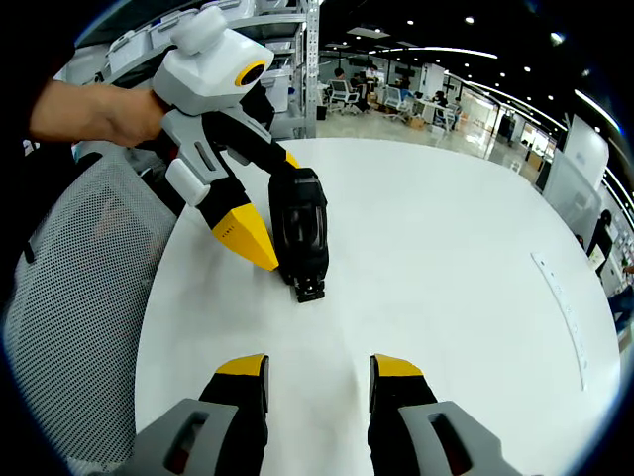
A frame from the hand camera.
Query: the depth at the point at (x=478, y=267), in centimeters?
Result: Roughly 21.4 cm
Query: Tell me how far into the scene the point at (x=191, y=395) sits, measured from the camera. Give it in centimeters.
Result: Roughly 11.7 cm
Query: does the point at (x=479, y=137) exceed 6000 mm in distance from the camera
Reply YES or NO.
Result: NO
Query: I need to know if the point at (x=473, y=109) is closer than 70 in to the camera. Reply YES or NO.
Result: NO
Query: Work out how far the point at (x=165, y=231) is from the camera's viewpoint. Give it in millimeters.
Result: Roughly 250 mm
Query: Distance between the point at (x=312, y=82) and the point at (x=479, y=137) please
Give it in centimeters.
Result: Roughly 482.4 cm
